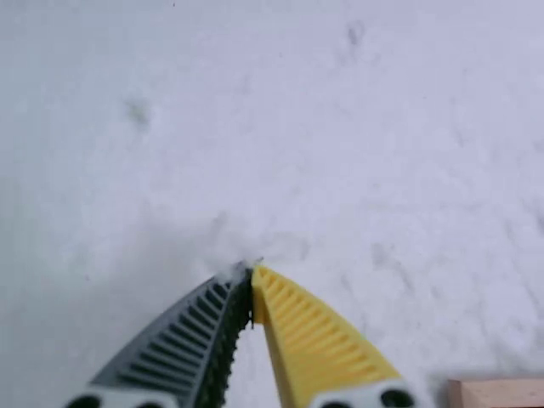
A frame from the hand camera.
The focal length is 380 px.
1. Tell me how far into the scene the spot at column 520, row 375 sits, measured from the camera. In inches, please. Reply in plain English.
Close to 5.8 inches.
2. Depth of the spot at column 441, row 177 minus depth of the spot at column 536, row 379 in inches? Reply in plain English.
Just about 1.5 inches.
3. So how far away from us is the spot at column 81, row 235 in this picture in inches? Reply in plain English.
6.1 inches from the camera.
4. What depth would a depth sensor at the camera report for the spot at column 241, row 187 in inches? Reply in plain English.
I'd say 6.6 inches.
5. Report the depth value at the spot at column 412, row 59. In inches, please. Reply in plain English.
Its depth is about 8.0 inches.
6. How far is the spot at column 195, row 206 from where the picture was taken in inches? Reply in plain English.
It's about 6.4 inches away.
7. distance the spot at column 520, row 375 and the spot at column 195, row 206
In inches, please. Reply in plain English.
Roughly 5.7 inches in a straight line.
